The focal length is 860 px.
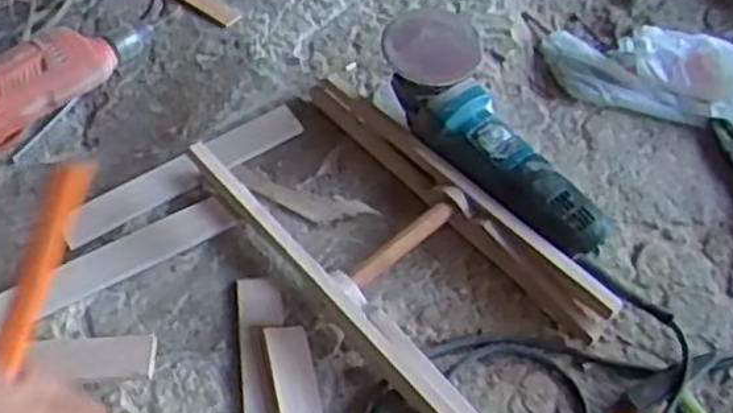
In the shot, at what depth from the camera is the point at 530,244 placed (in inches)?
29.98

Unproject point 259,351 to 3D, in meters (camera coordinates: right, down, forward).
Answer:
(-0.090, 0.121, 0.723)

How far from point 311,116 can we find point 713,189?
40.8 centimetres

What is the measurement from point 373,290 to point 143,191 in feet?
0.771

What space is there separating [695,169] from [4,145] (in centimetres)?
69.2

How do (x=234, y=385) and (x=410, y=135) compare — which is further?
(x=410, y=135)

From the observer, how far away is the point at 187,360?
28.88 inches

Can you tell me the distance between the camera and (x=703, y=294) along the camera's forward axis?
0.808 meters

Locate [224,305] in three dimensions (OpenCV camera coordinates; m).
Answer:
(-0.124, 0.087, 0.759)

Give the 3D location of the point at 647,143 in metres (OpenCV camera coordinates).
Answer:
(0.293, -0.066, 0.902)

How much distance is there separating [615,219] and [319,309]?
307 mm

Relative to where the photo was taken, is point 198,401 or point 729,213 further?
point 729,213

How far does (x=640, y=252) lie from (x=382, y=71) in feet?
1.034

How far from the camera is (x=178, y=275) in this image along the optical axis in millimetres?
776

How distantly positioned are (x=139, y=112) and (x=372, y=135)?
241mm

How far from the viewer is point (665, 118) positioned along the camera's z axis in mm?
902

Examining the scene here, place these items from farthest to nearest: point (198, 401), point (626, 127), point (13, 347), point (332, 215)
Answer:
point (626, 127) > point (332, 215) > point (198, 401) > point (13, 347)

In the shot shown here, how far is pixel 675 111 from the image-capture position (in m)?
0.892

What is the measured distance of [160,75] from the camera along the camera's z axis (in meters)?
0.904

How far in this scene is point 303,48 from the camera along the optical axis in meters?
0.931

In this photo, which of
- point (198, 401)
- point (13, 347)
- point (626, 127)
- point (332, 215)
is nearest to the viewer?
point (13, 347)

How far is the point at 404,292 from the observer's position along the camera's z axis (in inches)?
30.50
